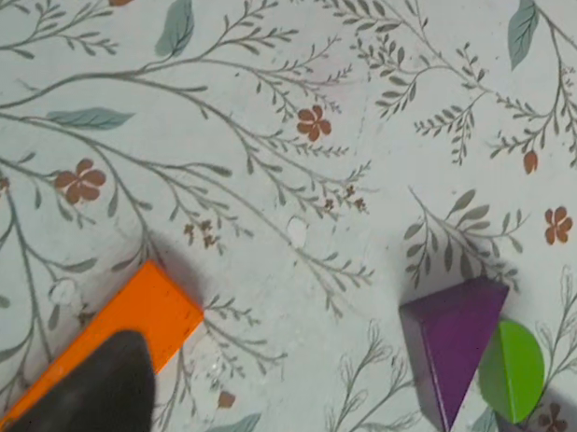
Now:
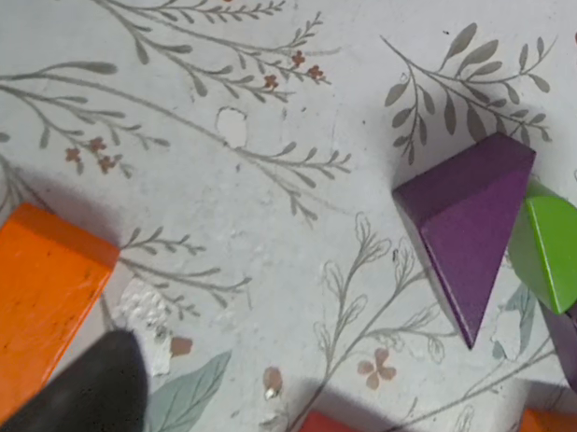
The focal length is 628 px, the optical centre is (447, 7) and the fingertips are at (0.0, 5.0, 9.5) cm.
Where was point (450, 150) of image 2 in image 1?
[445, 283]
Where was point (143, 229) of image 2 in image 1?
[221, 297]
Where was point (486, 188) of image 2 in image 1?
[470, 309]
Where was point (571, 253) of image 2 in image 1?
[528, 379]
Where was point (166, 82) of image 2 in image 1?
[261, 190]
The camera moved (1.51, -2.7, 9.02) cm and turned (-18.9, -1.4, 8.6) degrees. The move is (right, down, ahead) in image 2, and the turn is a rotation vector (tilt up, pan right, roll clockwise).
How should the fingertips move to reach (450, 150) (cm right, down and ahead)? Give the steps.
In image 1: (445, 283)
Lens distortion: small, but non-square pixels can throw off triangulation
Depth by eye ≈ 20.4 cm
Right of the camera ≈ 0.1 cm
Down from the camera ≈ 4.3 cm
Offset = (right, down, depth) − fingertips = (0.1, 4.3, 20.4) − (0.0, 5.0, 9.5) = (0.1, -0.7, 10.9) cm
Is that point where the fingertips would close? no
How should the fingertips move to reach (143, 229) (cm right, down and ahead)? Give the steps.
In image 1: (221, 297)
Lens distortion: small
With the camera's turn undone = (221, 297) rotated by (18.9, 1.4, -8.6) degrees = (285, 97)
Parallax in x = 285 − 143 = 142 px
Pixels from centre = 285 − 447 = -162 px
Depth = (focal length × move right − pixels from centre × move ahead) / parallax = (628 × 1.51 − (-162) × 9.02) / 142 = (948.28 − (-1461.24)) / 142 = 2409.52 / 142 = 17.0 cm
Right of the camera ≈ -8.2 cm
Down from the camera ≈ 5.6 cm
Offset = (right, down, depth) − fingertips = (-8.2, 5.6, 17.0) − (0.0, 5.0, 9.5) = (-8.2, 0.6, 7.5) cm
Is that point where the fingertips would close? no
